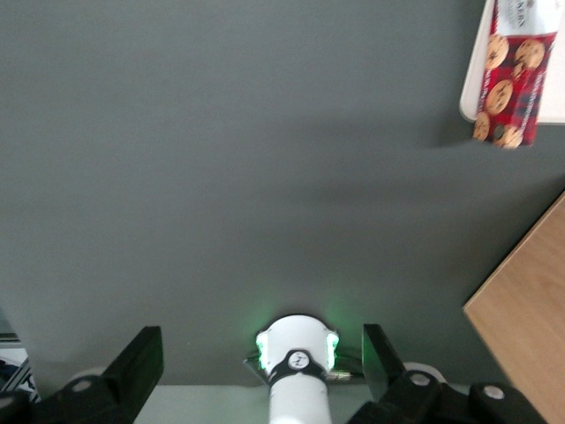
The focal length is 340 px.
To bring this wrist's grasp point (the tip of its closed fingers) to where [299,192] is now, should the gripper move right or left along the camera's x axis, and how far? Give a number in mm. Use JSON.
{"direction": "right", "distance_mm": 39}

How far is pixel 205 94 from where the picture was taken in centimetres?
53.5

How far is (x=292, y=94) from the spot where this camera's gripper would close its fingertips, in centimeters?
44.5

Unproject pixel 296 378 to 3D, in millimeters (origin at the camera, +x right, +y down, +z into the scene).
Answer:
(21, 306, 646)

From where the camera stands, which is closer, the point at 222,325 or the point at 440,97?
the point at 440,97

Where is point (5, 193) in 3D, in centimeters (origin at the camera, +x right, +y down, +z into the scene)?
(-50.9, -4.1, 62.0)

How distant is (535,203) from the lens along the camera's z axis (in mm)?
627

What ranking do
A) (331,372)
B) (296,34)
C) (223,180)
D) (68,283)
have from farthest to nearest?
(331,372) > (68,283) > (223,180) > (296,34)

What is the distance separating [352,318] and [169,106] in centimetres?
57.1

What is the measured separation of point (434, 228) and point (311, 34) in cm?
41.2

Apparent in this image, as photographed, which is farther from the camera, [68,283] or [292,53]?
[68,283]

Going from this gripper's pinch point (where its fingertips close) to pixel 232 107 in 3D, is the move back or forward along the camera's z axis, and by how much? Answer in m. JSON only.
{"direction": "forward", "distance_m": 0.382}

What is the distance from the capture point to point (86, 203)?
0.63 meters

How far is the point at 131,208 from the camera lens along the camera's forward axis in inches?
25.02

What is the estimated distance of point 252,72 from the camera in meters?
0.52

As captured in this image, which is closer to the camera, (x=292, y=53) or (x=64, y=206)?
(x=292, y=53)

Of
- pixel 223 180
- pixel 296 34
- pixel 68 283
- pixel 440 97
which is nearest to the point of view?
pixel 296 34

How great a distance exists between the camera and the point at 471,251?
0.68 meters

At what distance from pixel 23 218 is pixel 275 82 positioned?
1.769 ft

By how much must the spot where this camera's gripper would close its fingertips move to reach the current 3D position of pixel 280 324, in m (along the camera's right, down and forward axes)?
(0.002, 0.188, 0.598)

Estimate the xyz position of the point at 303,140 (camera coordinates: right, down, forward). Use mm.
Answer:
(30, -128, 572)

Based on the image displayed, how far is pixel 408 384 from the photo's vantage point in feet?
0.33

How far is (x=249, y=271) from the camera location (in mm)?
706

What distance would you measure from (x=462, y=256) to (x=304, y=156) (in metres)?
0.39

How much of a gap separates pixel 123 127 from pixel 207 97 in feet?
0.50

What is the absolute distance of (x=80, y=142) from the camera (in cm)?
57.4

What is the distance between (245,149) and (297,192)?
120mm
